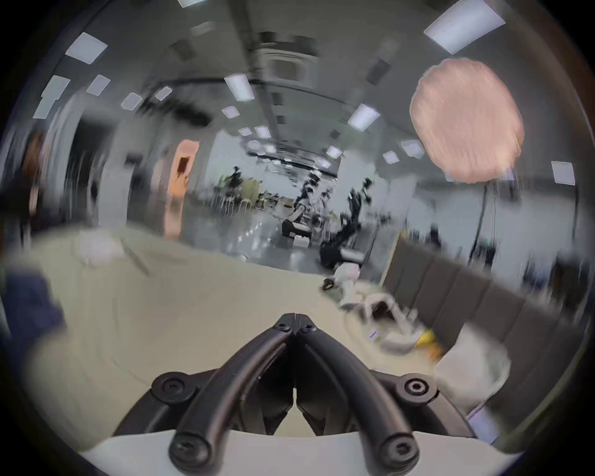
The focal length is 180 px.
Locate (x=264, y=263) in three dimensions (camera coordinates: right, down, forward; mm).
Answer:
(-464, 361, 2434)

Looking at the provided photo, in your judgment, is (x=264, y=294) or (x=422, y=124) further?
(x=422, y=124)

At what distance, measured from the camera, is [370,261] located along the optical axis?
324.3 cm

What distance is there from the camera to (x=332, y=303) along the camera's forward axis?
748 mm

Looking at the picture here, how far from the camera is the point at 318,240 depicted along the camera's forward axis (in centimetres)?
426.7

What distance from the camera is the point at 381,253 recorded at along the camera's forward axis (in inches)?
118.06

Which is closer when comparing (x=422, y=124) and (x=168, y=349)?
(x=168, y=349)

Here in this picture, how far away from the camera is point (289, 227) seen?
13.176 feet

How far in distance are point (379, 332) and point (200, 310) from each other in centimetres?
65.5

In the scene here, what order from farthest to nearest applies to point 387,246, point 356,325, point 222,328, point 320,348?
point 387,246
point 356,325
point 222,328
point 320,348

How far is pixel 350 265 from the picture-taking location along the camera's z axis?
30.85 inches

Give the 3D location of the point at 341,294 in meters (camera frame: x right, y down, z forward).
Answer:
(0.219, 0.283, 0.844)

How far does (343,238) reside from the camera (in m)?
2.716

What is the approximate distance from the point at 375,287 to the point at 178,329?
1.009 m

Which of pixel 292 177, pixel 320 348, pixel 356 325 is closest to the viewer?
pixel 320 348

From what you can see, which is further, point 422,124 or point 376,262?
point 376,262

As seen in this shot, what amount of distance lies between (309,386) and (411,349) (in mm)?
624

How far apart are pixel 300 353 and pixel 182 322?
0.556m

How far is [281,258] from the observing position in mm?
2750

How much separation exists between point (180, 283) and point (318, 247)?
3.279 meters

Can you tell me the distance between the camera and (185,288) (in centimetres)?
62.4

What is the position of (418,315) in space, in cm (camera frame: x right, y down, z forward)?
(57.4, 36.7, 65.5)

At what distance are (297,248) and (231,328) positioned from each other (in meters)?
3.037
